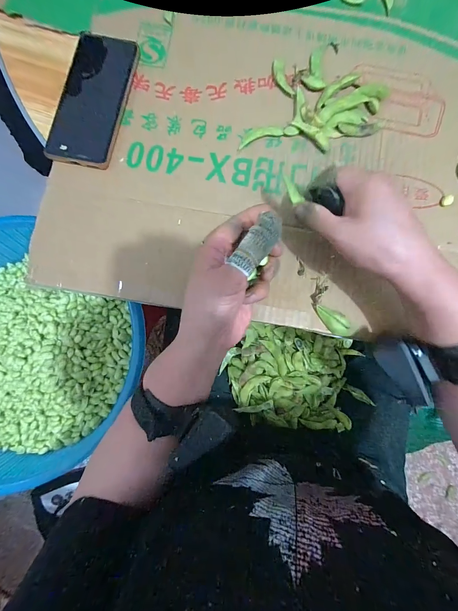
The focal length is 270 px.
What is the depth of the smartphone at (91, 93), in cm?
32.7
